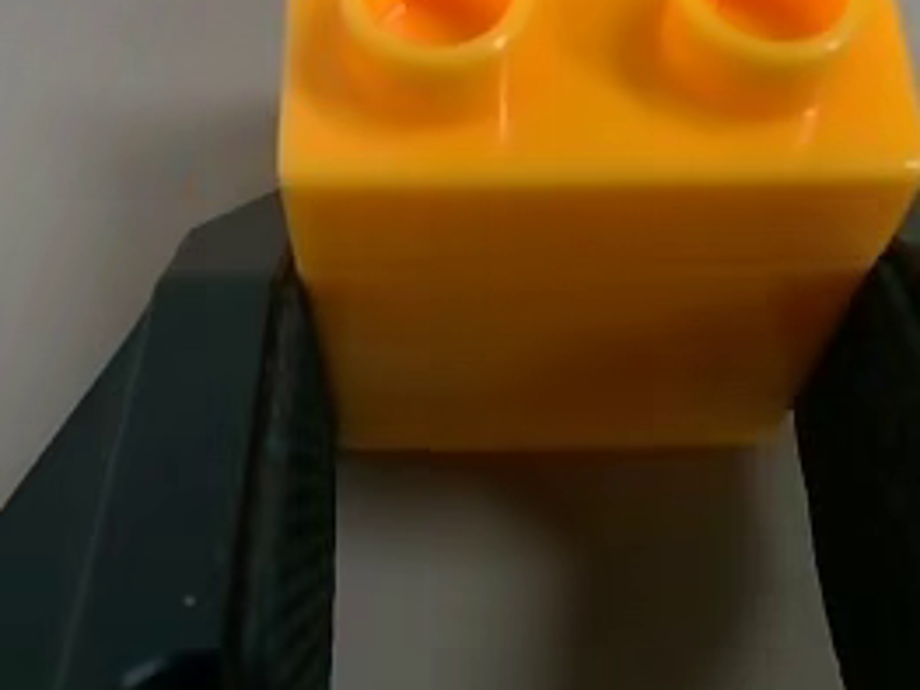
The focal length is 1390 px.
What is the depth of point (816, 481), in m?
0.09
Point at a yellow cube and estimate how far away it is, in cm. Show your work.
Location: (606, 134)
Edges: (283, 74), (906, 67)
Span in the image = sqrt((906 - 283)**2 + (74 - 67)**2) = 623 px
True span ~ 3.3 cm
Depth = focal length * true span / span in the image = 1390 * 3.3 / 623 = 7.4 cm
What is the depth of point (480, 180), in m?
0.07
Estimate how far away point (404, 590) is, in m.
0.09
